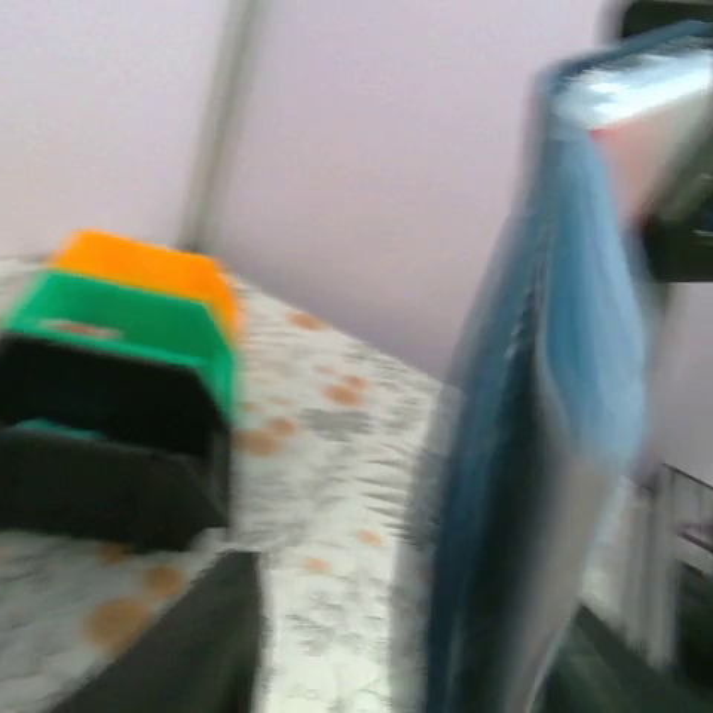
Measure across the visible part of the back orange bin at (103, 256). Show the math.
True span ≈ 17.0 cm
Edge pixels: (74, 239), (236, 306)
Span in the image = √((236 − 74)² + (306 − 239)²) = 175 px
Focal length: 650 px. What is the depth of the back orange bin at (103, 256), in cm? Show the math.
Depth = focal length × true span / span in the image = 650 × 17.0 / 175 = 63.1 cm
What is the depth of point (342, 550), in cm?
47.3
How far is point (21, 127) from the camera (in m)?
0.658
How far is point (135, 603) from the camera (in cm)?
37.6
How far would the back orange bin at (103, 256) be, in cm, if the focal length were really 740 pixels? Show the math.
Depth = focal length × true span / span in the image = 740 × 17.0 / 175 = 71.9 cm
